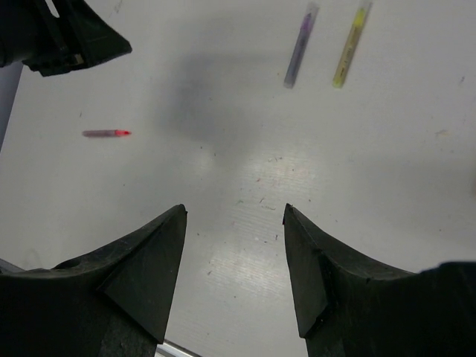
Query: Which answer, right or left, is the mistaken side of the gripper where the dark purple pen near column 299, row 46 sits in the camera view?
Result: left
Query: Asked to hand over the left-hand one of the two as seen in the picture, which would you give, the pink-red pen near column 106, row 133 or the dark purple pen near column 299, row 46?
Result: the pink-red pen
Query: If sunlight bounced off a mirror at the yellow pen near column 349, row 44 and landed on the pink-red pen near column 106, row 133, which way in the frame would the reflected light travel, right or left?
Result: left
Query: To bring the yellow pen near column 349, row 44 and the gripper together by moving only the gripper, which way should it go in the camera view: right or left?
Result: right
